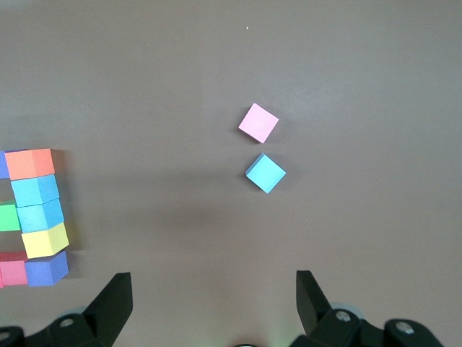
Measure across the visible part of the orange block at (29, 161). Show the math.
True span ≈ 5.8 cm
Edge pixels: (28, 150), (31, 177)
Span in the image = √((31 − 28)² + (177 − 150)²) = 27 px
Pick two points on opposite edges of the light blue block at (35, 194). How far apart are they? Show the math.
True span ≈ 5.9 cm
Edge pixels: (33, 178), (37, 204)
Span in the image = √((37 − 33)² + (204 − 178)²) = 26 px
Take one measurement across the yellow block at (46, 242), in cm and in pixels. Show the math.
True span ≈ 5.8 cm
Edge pixels: (43, 230), (49, 255)
Span in the image = √((49 − 43)² + (255 − 230)²) = 26 px
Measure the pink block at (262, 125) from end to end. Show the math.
True span ≈ 6.1 cm
Edge pixels: (246, 115), (271, 131)
Span in the image = √((271 − 246)² + (131 − 115)²) = 30 px
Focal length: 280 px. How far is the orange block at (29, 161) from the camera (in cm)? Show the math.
Distance from the camera = focal length × true span / span in the image = 280 × 5.8 / 27 = 60.1 cm
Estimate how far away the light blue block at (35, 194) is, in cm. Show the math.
Distance from the camera = focal length × true span / span in the image = 280 × 5.9 / 26 = 63.5 cm
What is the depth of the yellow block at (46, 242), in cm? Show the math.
Distance from the camera = focal length × true span / span in the image = 280 × 5.8 / 26 = 62.5 cm
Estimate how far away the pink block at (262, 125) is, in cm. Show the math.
Distance from the camera = focal length × true span / span in the image = 280 × 6.1 / 30 = 56.9 cm
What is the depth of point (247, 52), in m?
0.606
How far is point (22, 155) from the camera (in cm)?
59.5
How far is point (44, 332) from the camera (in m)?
0.105
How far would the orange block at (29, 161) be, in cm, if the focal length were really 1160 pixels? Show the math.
Distance from the camera = focal length × true span / span in the image = 1160 × 5.8 / 27 = 249.2 cm
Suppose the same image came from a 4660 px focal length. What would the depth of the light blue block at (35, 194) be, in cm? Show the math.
Distance from the camera = focal length × true span / span in the image = 4660 × 5.9 / 26 = 1057.5 cm
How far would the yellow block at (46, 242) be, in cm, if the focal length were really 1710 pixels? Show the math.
Distance from the camera = focal length × true span / span in the image = 1710 × 5.8 / 26 = 381.5 cm
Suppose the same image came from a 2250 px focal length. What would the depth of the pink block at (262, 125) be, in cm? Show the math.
Distance from the camera = focal length × true span / span in the image = 2250 × 6.1 / 30 = 457.5 cm
